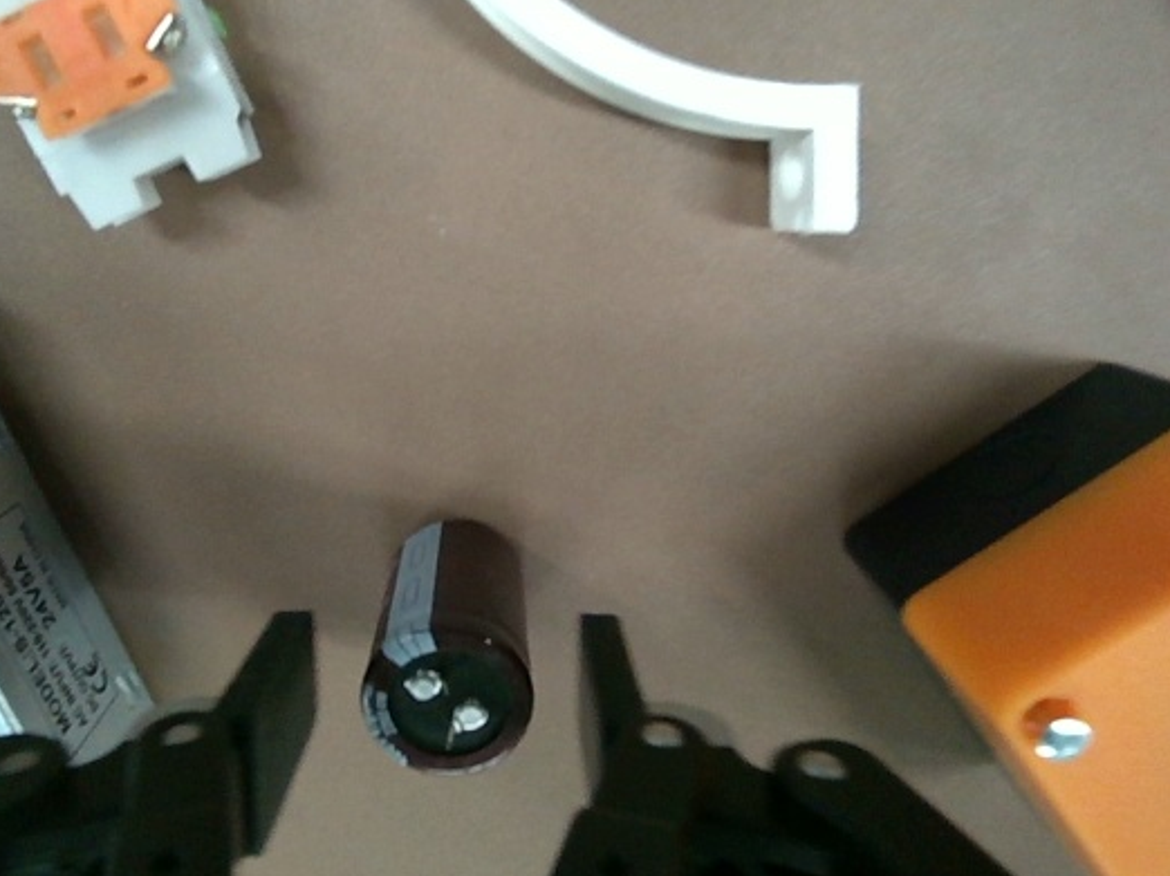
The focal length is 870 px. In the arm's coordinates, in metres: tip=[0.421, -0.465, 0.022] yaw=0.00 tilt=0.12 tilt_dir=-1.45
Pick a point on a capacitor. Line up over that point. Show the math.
Capacitor: pixel (447, 646)
Spot straight below the gripper: (443, 691)
Offset right in the image ≈ 0.003 m
Offset up in the image ≈ 0.019 m
Image right, in the arm's axes = (cos(yaw), sin(yaw)) = (cos(0.00), sin(0.00)) = (1.000, 0.000)
Image up, in the arm's axes = (-sin(yaw), cos(yaw)) = (0.000, 1.000)
Move = offset right × image right + offset up × image up = 0.003 × (1.000, 0.000) + 0.019 × (0.000, 1.000) = (0.003, 0.019) m
Goal = tip + move = (0.421, -0.465) + (0.003, 0.019) = (0.424, -0.446) m
Distance to move = √(0.003² + 0.019²) = 0.019 m
Lined up already (within 0.02 m)? 0.019 < 0.02, so yes
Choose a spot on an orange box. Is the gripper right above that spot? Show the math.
Orange box: pixel (1063, 603)
Spot straight below the gripper: (443, 691)
Offset right in the image ≈ 0.103 m
Offset up in the image ≈ 0.025 m
Image right, in the arm's axes = (cos(yaw), sin(yaw)) = (cos(0.00), sin(0.00)) = (1.000, 0.000)
Image up, in the arm's axes = (-sin(yaw), cos(yaw)) = (0.000, 1.000)
Move = offset right × image right + offset up × image up = 0.103 × (1.000, 0.000) + 0.025 × (0.000, 1.000) = (0.103, 0.025) m
Goal = tip + move = (0.421, -0.465) + (0.103, 0.025) = (0.524, -0.440) m
Distance to move = √(0.103² + 0.025²) = 0.106 m
Lined up (within 0.02 m)? 0.106 ≥ 0.02, so no
